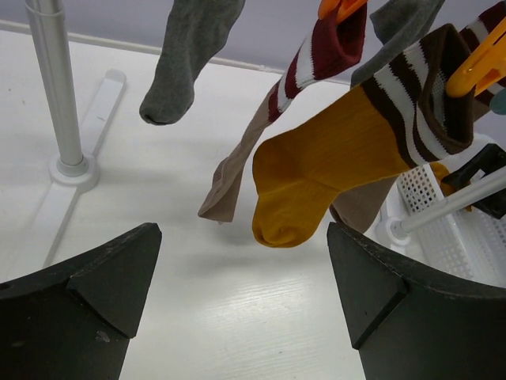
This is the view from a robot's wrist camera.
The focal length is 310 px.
Q: Fingertips to the orange clip at [484, 69], what's the distance? In millimeters, please. No need to be exact.
A: 150 mm
